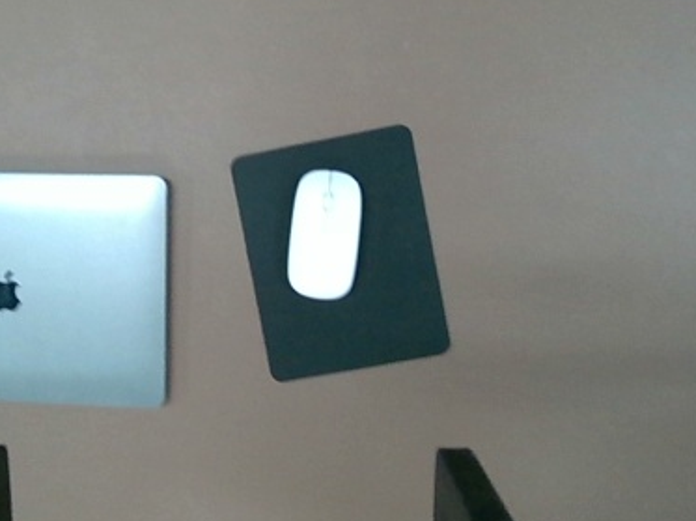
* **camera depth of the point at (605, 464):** 0.684 m
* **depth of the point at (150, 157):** 0.637 m
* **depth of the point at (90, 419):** 0.660 m
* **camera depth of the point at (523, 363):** 0.671 m
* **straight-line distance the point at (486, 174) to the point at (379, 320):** 0.160 m
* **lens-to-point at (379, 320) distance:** 0.661 m
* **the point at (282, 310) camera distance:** 0.656 m
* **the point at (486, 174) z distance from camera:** 0.651 m
